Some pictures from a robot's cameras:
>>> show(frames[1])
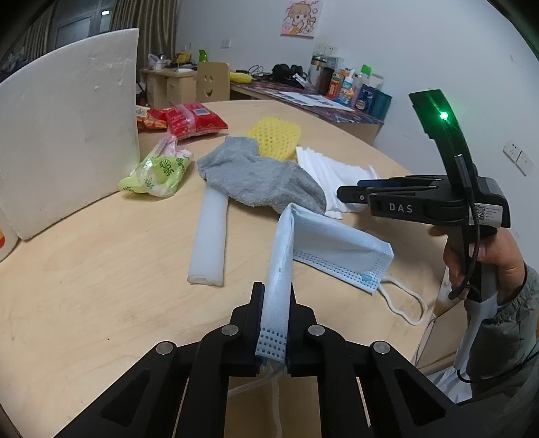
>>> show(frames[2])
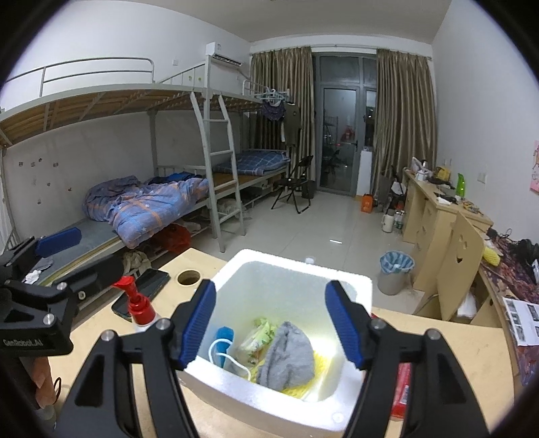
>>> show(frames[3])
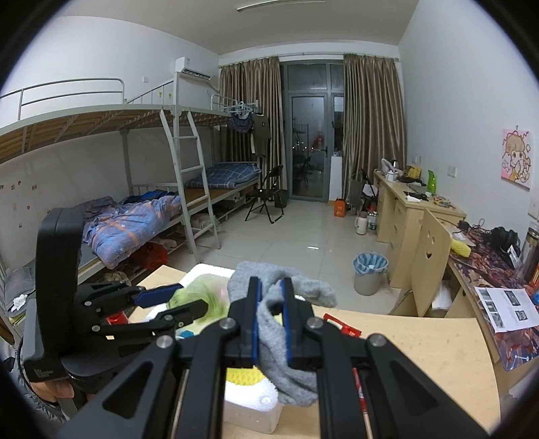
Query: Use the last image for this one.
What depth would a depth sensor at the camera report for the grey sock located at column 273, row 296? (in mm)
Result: 111 millimeters
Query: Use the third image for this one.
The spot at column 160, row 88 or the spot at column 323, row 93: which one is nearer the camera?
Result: the spot at column 160, row 88
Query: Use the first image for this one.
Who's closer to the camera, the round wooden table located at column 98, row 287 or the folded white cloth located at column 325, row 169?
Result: the round wooden table
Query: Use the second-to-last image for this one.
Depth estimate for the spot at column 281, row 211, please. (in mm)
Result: 2824 millimeters
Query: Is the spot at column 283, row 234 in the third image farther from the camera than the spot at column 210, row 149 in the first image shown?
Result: yes
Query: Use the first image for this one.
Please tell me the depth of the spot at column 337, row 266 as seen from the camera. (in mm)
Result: 145 millimeters
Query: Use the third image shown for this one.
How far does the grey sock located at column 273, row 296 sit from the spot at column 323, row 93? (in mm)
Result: 3844 millimeters
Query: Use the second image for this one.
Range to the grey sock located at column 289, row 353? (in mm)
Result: 225 millimeters
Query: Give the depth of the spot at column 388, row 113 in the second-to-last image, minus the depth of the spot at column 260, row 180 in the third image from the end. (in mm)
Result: 2320 millimeters
